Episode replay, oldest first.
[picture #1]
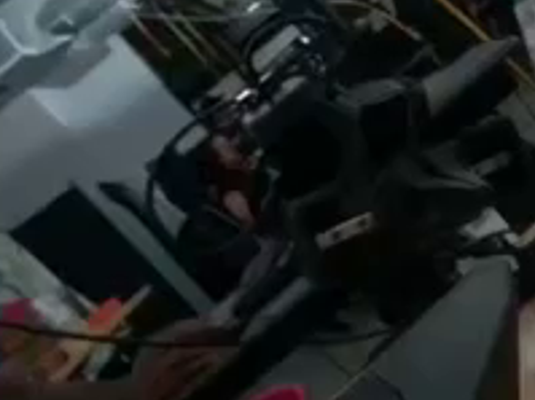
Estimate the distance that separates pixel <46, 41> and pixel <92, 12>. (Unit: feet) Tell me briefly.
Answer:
Straight-line distance, pixel <46, 41> to pixel <92, 12>: 0.9 feet.
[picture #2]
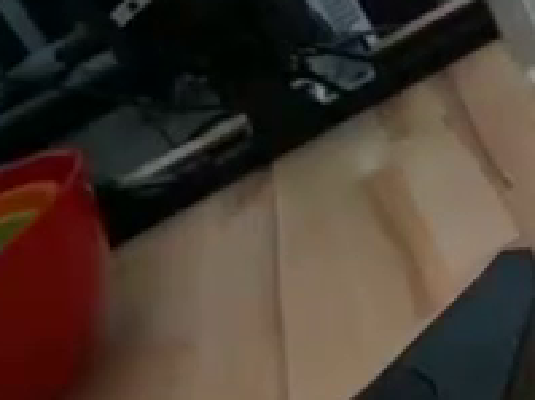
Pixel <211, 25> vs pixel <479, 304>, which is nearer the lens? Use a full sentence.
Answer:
In this photo, of pixel <211, 25> and pixel <479, 304>, the one closer to the camera is pixel <479, 304>.
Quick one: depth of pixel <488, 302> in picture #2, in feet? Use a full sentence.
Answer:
The estimated depth of pixel <488, 302> in picture #2 from the camera is 0.3 feet.
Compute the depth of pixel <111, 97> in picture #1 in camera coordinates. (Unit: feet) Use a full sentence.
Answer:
Seen from the camera, pixel <111, 97> in picture #1 lies at a depth of 16.3 feet.
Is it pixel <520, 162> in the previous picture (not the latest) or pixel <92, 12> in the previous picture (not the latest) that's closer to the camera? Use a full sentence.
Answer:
Of pixel <520, 162> in the previous picture (not the latest) and pixel <92, 12> in the previous picture (not the latest), the camera is closer to pixel <520, 162> in the previous picture (not the latest).
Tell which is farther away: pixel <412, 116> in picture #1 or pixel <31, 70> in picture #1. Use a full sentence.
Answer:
In terms of distance to the camera, between pixel <412, 116> in picture #1 and pixel <31, 70> in picture #1 the larger belongs to pixel <31, 70> in picture #1.
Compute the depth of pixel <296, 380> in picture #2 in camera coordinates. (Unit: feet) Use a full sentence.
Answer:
Measured from the camera, pixel <296, 380> in picture #2 is 1.4 feet away.
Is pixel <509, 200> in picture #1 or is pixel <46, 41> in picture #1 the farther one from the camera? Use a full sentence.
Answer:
Of pixel <509, 200> in picture #1 and pixel <46, 41> in picture #1, the one sitting further away is pixel <46, 41> in picture #1.
